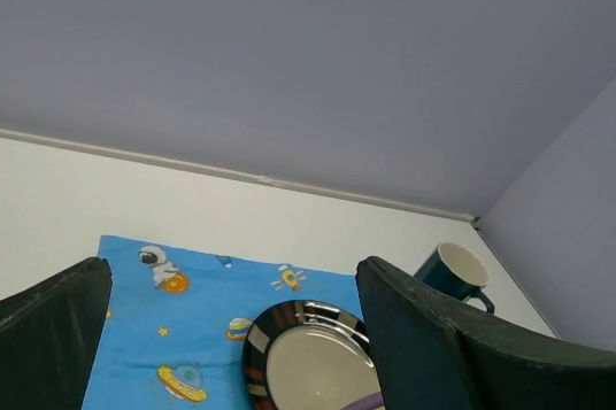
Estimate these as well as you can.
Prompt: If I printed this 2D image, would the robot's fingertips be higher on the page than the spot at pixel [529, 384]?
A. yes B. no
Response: A. yes

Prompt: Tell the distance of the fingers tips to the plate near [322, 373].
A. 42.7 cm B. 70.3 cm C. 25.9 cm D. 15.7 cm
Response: A. 42.7 cm

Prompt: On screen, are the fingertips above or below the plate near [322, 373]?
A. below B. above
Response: B. above

